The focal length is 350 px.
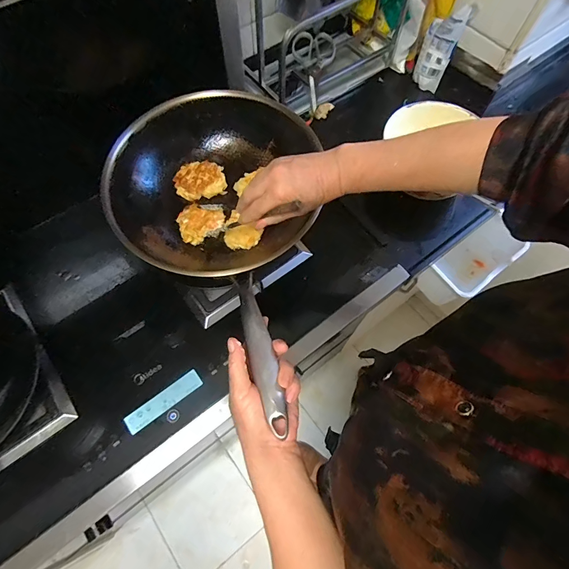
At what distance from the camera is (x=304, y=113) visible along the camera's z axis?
750mm

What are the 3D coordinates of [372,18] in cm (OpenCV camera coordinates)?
(19.9, -60.4, 79.2)

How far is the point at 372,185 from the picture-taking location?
399 millimetres

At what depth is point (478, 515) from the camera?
0.21 meters

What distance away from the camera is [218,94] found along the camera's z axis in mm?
584

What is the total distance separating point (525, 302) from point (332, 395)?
1.05 metres

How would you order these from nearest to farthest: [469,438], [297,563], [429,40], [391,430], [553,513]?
[553,513], [469,438], [391,430], [297,563], [429,40]

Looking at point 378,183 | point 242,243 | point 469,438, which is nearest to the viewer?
point 469,438

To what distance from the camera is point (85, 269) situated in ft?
2.08

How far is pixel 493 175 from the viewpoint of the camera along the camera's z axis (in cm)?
34.9

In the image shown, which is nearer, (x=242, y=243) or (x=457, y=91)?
(x=242, y=243)

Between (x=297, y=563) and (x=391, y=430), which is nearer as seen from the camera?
(x=391, y=430)

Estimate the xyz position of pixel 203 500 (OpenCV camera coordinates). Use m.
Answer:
(-0.258, 0.689, 1.115)

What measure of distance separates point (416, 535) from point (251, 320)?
259mm

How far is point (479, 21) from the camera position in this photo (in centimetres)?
70.7

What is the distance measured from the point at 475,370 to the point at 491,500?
9.5 centimetres

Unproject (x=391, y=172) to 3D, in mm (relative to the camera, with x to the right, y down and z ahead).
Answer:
(118, -124, 385)

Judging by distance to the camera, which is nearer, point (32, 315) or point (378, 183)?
point (378, 183)

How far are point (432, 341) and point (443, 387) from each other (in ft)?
0.18

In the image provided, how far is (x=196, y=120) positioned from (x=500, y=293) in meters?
0.53

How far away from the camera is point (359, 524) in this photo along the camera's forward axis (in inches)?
10.63

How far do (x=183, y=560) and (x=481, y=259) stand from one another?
3.978 ft

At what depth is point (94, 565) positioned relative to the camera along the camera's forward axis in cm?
102.3
